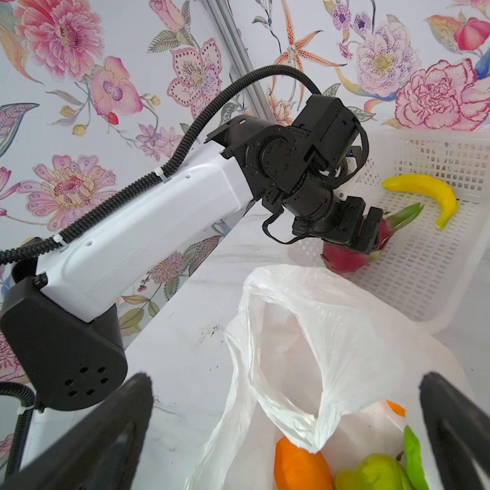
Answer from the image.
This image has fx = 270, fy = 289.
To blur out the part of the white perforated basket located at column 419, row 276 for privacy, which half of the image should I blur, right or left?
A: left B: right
B
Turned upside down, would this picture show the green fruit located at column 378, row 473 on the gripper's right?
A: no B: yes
A
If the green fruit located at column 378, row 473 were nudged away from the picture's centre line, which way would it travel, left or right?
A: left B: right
B
